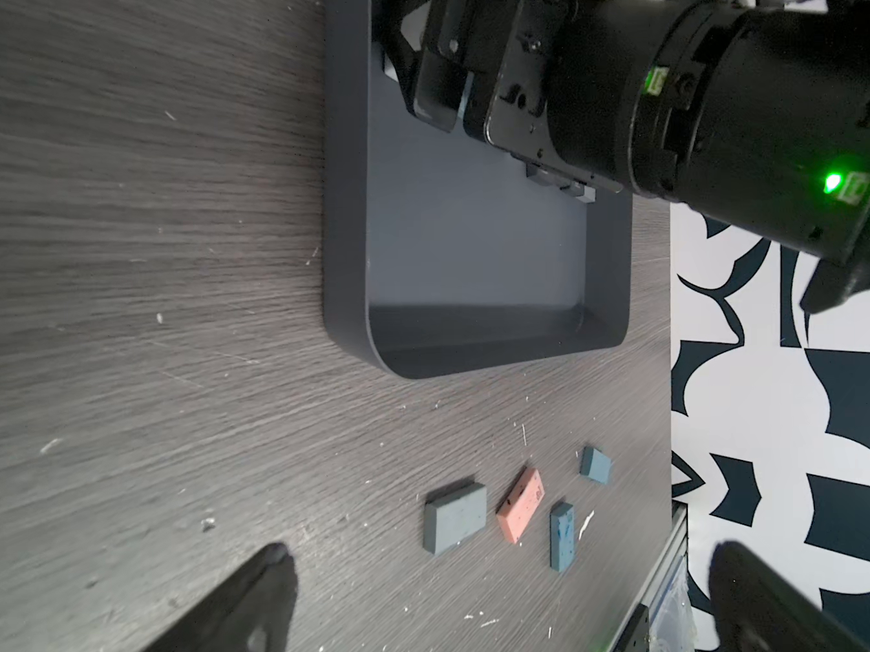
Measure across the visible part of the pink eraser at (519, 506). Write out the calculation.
True span ≈ 4.7 cm
Edge pixels: (503, 532), (539, 476)
Span in the image = √((539 − 503)² + (532 − 476)²) = 67 px
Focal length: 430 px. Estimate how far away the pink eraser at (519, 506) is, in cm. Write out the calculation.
Depth = focal length × true span / span in the image = 430 × 4.7 / 67 = 30.2 cm
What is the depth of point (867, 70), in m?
0.097
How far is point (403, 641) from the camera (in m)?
0.236
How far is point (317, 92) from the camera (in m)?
0.183
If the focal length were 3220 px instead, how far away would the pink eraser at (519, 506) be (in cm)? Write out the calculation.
Depth = focal length × true span / span in the image = 3220 × 4.7 / 67 = 225.9 cm
